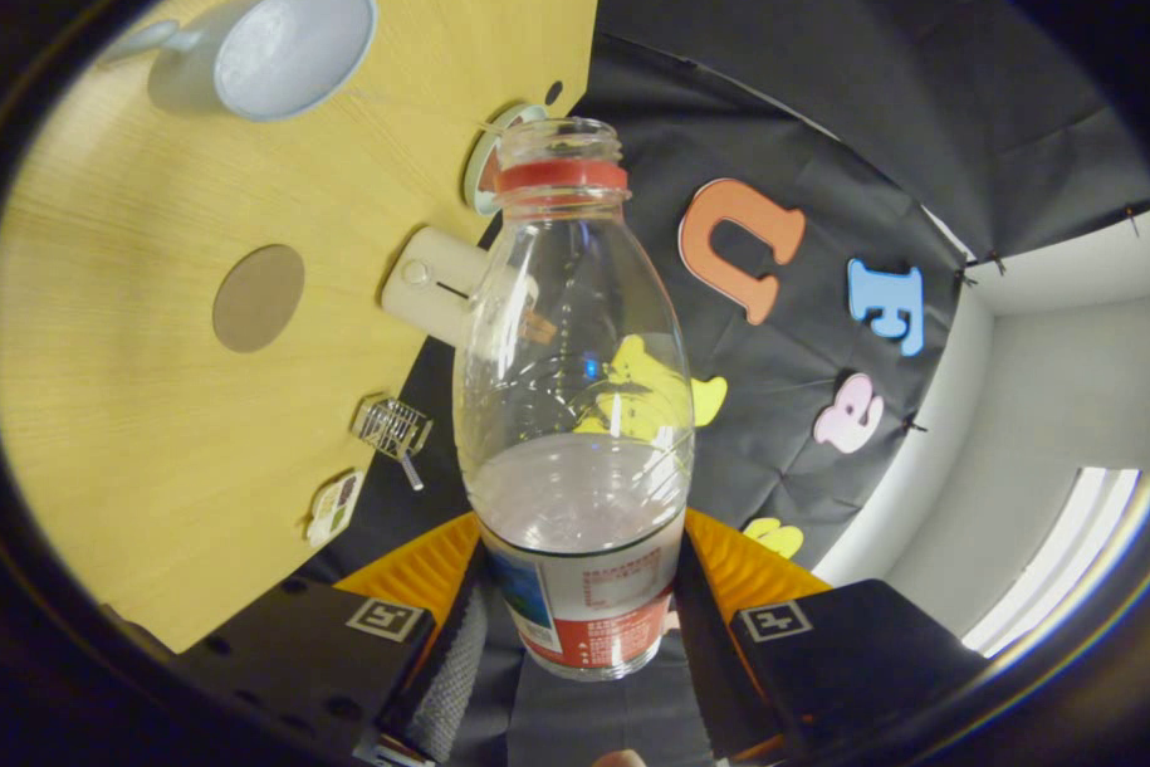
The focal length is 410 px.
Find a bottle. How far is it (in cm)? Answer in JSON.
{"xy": [575, 386], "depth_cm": 8.9}
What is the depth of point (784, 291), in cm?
91.6
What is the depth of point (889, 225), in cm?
92.5
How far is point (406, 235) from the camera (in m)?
0.47
